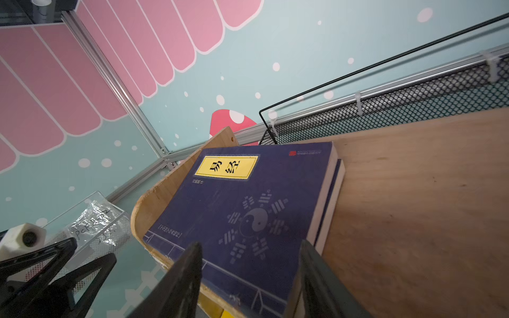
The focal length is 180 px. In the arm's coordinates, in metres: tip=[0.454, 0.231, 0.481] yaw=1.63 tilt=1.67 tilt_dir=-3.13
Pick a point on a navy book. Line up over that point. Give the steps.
Navy book: at (253, 198)
Going straight down, the gripper lands at: (265, 284)
Offset right in the image ≈ 0.000 m
Offset up in the image ≈ 0.064 m
Image right, in the arm's axes = (cos(yaw), sin(yaw)) = (cos(1.63), sin(1.63)) = (-0.059, 0.998)
Image up, in the arm's axes = (-sin(yaw), cos(yaw)) = (-0.998, -0.059)
Move = offset right × image right + offset up × image up = 0.000 × (-0.059, 0.998) + 0.064 × (-0.998, -0.059) = (-0.064, -0.004) m
Goal = tip + move = (0.454, 0.231) + (-0.064, -0.004) = (0.390, 0.227) m
Distance to move = √((-0.064)² + (-0.004)²) = 0.064 m
Already lined up (within 0.02 m)? 0.064 ≥ 0.02, so no
